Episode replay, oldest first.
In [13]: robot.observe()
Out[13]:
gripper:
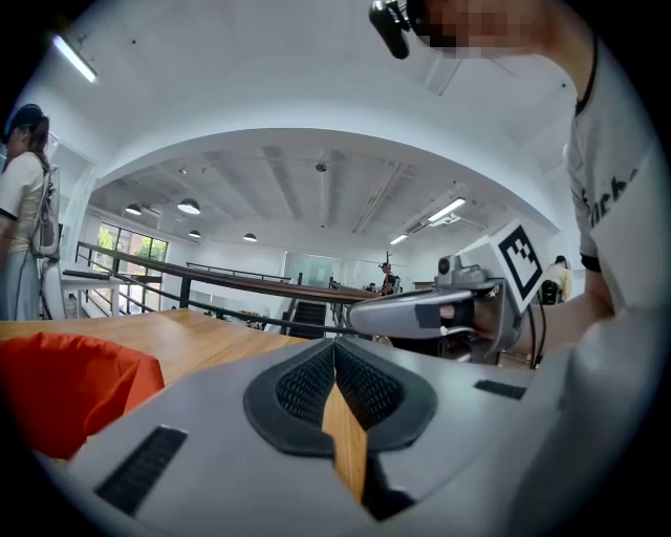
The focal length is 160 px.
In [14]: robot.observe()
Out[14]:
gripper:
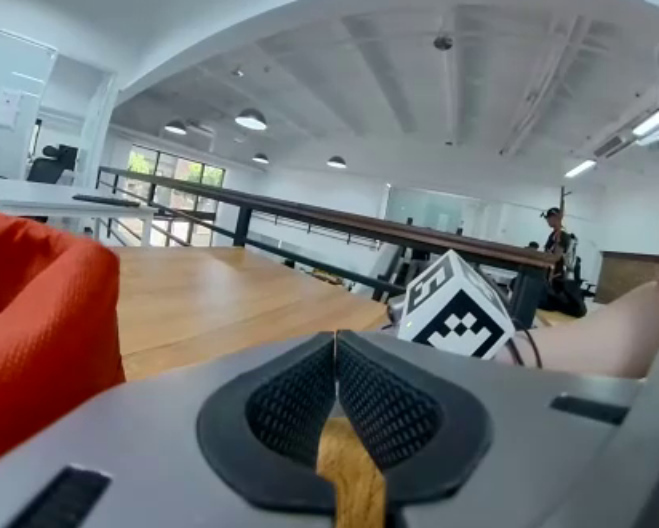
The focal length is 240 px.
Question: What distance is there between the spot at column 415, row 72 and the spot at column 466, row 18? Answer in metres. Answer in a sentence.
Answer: The distance of the spot at column 415, row 72 from the spot at column 466, row 18 is about 1.17 metres.

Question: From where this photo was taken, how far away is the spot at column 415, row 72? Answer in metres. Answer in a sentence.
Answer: The spot at column 415, row 72 has a depth from the camera of 2.51 metres.

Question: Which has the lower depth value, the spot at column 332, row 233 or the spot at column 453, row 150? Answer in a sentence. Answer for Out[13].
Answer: Of the two, the spot at column 332, row 233 and the spot at column 453, row 150, the one nearest the camera is the spot at column 453, row 150.

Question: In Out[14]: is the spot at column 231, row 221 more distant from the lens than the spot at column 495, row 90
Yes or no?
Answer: yes

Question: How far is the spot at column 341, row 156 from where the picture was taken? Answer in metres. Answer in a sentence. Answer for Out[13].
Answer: Along the camera's viewing axis, the spot at column 341, row 156 is 2.44 metres out.

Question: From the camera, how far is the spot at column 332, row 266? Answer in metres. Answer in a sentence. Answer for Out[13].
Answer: The image puts the spot at column 332, row 266 at a depth of 5.23 metres.

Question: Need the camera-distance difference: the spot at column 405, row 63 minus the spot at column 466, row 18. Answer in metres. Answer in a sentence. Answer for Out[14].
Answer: Along the viewing axis, the spot at column 405, row 63 lies beyond the spot at column 466, row 18 by 0.98 metres.

